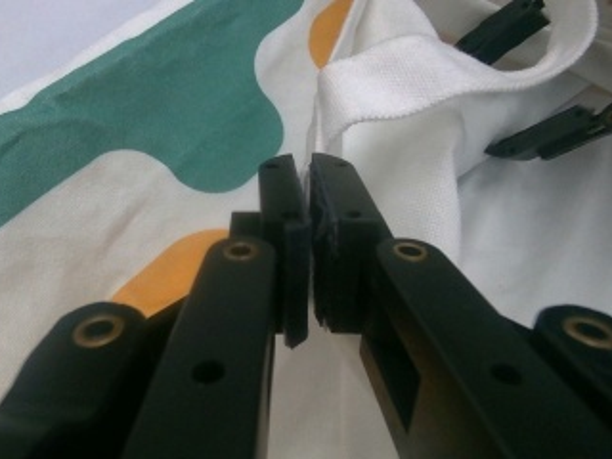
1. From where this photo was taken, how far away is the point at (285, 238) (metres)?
0.087 metres
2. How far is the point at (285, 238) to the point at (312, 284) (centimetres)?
1.6 centimetres
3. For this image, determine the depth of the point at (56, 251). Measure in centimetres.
15.6 centimetres
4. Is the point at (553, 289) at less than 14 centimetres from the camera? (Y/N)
N
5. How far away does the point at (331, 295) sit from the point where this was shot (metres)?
0.088 metres
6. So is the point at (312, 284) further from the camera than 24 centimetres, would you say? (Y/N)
N
